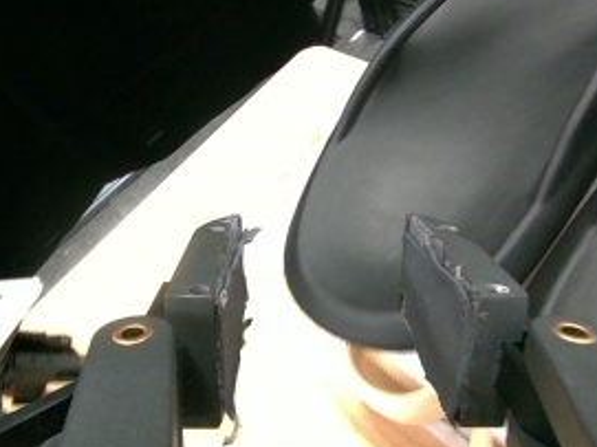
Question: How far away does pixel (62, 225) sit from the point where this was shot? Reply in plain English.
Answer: Pixel (62, 225) sits about 132.2 cm away.

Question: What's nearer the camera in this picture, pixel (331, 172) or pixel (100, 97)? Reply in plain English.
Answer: Pretty sure it's pixel (331, 172).

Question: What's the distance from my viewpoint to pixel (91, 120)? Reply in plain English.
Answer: Pixel (91, 120) sits about 120.0 cm away.

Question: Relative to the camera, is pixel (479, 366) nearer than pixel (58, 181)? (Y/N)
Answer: Y.

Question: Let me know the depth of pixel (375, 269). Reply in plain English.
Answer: Approximately 19.2 cm.

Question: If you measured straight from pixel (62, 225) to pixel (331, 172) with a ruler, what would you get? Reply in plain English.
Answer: Close to 129.1 cm.

